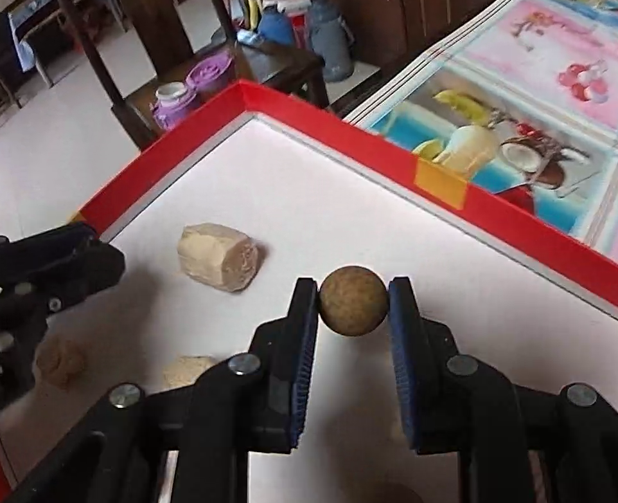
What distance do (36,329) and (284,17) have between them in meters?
1.582

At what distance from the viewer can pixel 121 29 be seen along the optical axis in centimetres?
289.0

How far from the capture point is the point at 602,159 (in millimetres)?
171

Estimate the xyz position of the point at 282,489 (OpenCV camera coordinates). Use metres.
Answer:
(-0.011, 0.087, 0.125)

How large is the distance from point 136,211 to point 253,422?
169 mm

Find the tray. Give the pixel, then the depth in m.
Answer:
(547, 240), 0.130 m

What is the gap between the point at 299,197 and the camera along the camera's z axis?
19.2 centimetres

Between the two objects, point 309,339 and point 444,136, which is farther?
point 444,136

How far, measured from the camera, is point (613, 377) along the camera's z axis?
0.114 meters

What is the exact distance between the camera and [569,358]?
0.123 m

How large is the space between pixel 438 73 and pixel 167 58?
2.906 ft

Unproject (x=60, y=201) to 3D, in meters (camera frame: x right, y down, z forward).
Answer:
(-1.188, -0.187, 1.605)

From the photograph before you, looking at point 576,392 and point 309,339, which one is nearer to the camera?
point 576,392

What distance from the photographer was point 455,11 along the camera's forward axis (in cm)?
116.4

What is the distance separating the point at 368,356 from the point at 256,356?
0.226 ft

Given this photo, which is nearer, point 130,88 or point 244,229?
point 244,229

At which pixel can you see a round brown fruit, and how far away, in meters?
(354, 300), 0.113 meters

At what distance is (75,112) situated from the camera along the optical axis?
7.008ft

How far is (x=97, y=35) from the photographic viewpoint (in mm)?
2910
